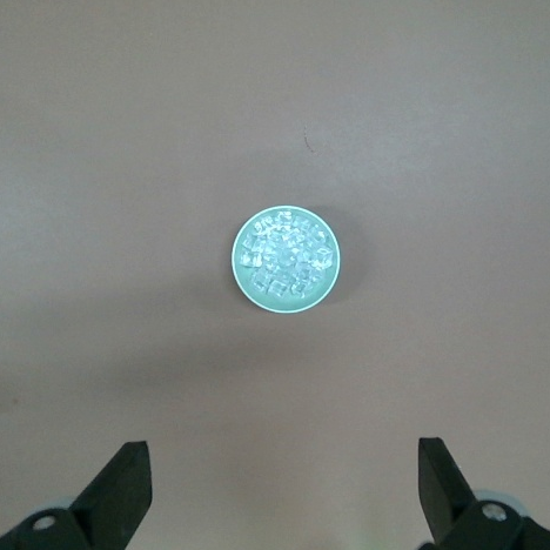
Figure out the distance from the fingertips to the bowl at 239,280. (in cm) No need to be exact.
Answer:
43 centimetres
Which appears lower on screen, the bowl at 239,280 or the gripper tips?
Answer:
the gripper tips
